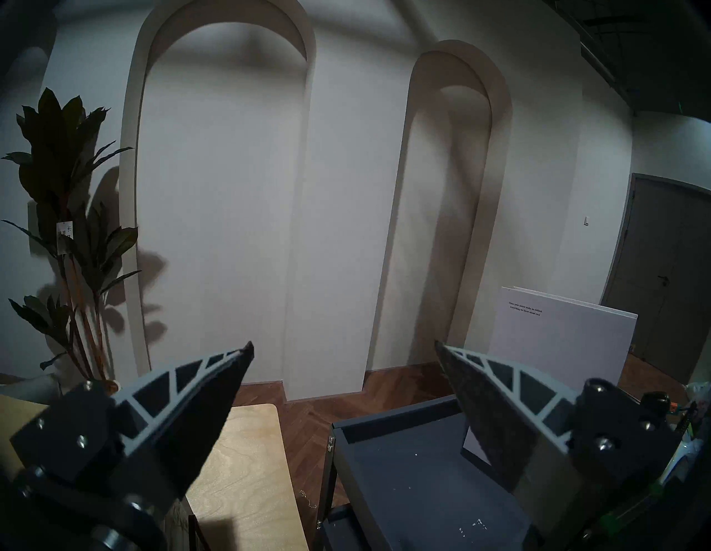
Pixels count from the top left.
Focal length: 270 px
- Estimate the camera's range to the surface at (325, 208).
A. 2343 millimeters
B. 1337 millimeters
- B.
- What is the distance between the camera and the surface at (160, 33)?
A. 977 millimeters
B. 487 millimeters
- A.
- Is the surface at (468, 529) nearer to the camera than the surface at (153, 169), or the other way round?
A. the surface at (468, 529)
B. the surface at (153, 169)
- A.
